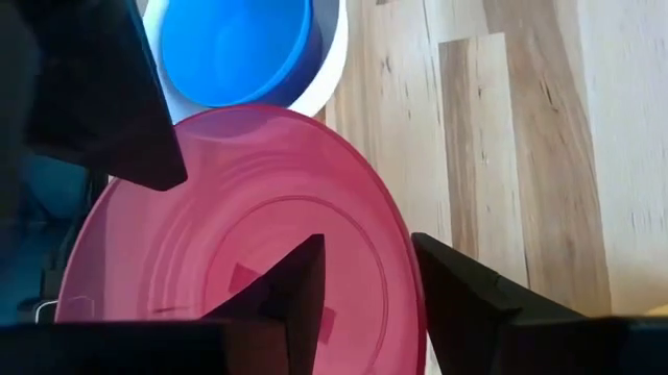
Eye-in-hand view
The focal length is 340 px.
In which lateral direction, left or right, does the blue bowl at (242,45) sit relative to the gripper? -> Left, I think.
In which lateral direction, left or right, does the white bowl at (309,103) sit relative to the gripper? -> Left, I think.
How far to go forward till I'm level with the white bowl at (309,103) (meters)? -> 0.139 meters forward.
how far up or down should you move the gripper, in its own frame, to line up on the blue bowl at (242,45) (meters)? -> Shift 0.068 meters up.
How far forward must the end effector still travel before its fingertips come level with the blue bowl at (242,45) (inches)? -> Around 8.0 inches forward.
